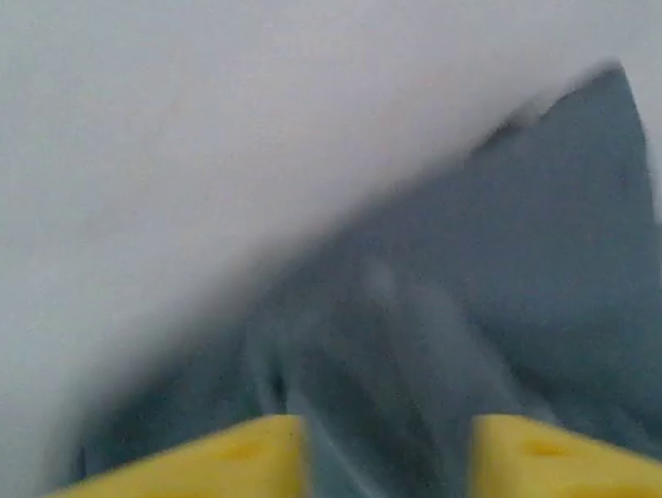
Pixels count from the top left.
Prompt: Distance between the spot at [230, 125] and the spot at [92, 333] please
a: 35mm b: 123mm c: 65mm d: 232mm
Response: b: 123mm

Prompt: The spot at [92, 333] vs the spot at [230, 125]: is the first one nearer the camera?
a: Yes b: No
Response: a: Yes

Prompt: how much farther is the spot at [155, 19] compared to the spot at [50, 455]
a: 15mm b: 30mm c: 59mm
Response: c: 59mm

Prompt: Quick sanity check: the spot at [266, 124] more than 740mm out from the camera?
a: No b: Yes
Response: a: No

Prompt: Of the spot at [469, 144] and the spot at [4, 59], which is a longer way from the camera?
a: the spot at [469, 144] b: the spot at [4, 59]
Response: a: the spot at [469, 144]

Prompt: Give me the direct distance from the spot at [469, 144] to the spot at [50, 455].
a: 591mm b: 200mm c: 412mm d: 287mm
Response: d: 287mm

